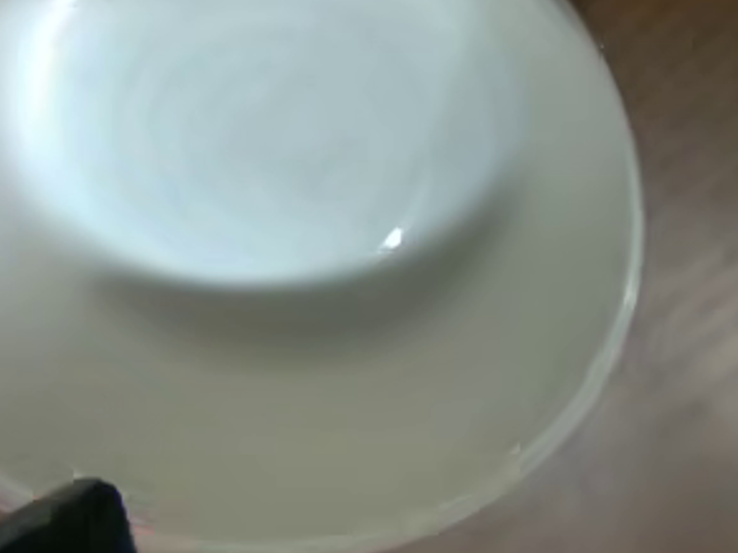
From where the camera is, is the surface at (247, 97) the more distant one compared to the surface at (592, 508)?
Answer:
no
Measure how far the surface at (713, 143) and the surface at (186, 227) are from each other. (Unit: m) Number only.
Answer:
0.108
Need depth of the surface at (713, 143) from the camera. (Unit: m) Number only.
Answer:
0.157
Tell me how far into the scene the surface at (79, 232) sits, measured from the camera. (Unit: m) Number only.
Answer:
0.175
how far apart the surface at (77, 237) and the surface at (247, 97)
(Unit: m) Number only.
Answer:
0.046
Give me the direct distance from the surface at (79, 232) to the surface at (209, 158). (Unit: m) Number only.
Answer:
0.031
